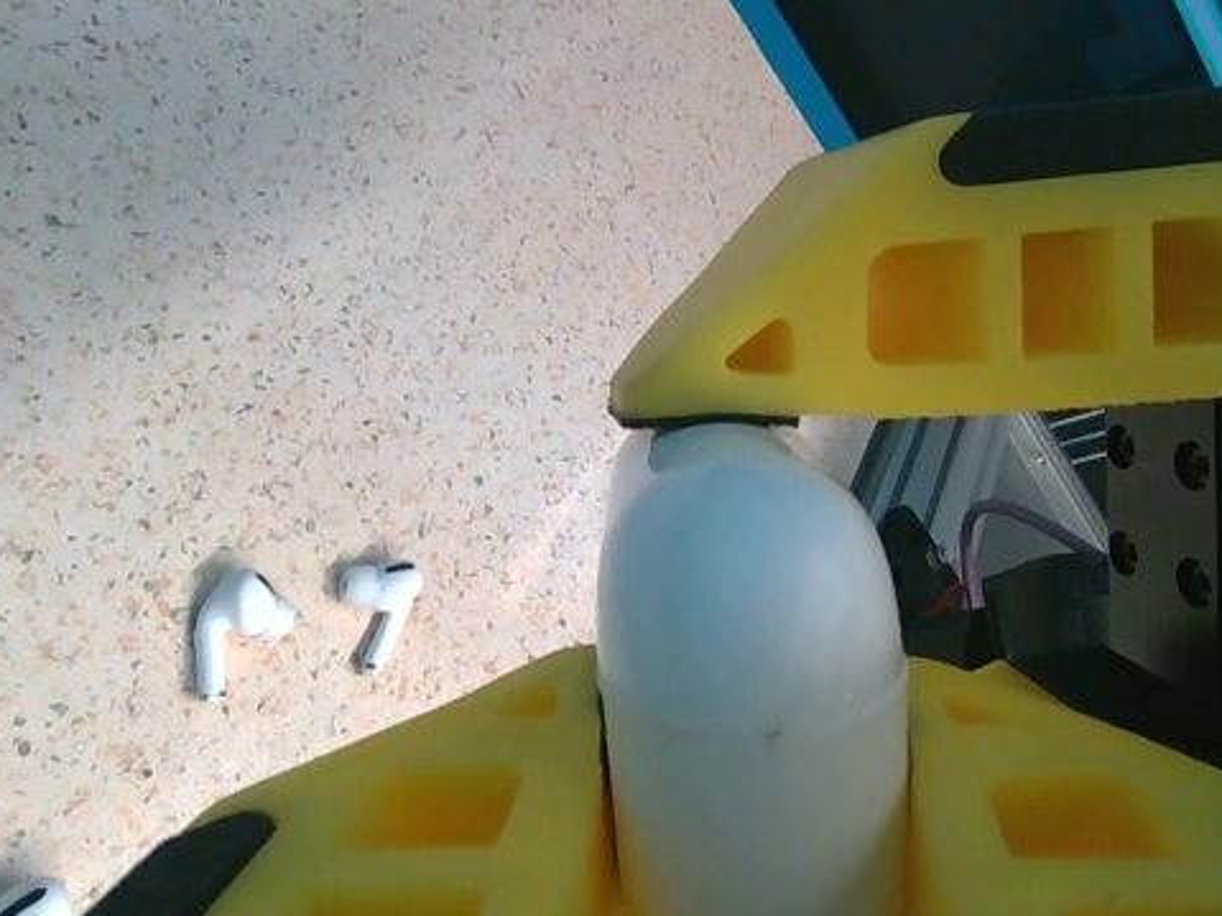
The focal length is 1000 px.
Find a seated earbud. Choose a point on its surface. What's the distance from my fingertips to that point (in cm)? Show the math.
Where the fingertips would meet: at (755, 710), depth ≈ 9.3 cm
Seated earbud: at (381, 588), depth ≈ 28.7 cm
Forward = object depth − fingertip depth = 28.7 − 9.3 = 19.4 cm
Right of the fingertips ≈ -10.6 cm
Down from the fingertips ≈ 3.6 cm
Total distance = √(forward² + right² + down²) = √(19.4² + (-10.6)² + 3.6²) = 22.4 cm
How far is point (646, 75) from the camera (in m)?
0.484
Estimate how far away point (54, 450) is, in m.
0.243
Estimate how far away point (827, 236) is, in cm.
8.3
